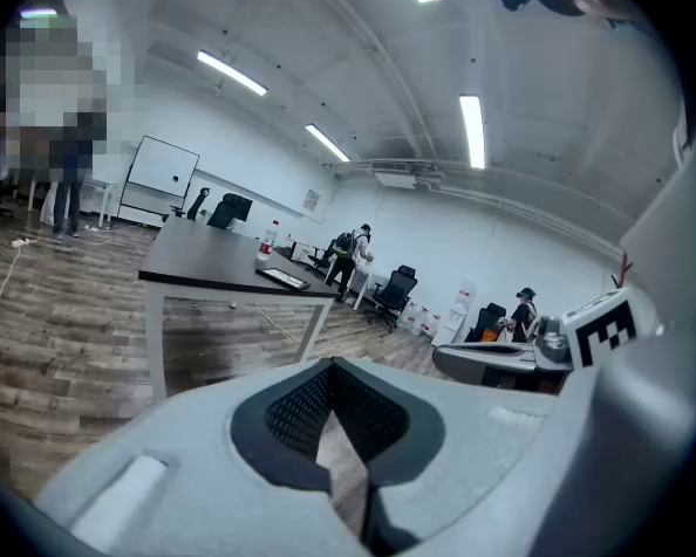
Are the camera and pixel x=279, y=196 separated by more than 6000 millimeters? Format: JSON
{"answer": false}
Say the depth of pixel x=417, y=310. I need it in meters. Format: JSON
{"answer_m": 3.403}
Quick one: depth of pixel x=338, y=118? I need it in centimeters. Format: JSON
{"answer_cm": 281.6}
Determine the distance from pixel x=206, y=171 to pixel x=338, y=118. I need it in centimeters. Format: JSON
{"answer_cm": 289.6}
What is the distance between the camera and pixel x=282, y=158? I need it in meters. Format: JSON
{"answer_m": 3.664}
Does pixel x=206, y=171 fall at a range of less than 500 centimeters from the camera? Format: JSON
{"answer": true}
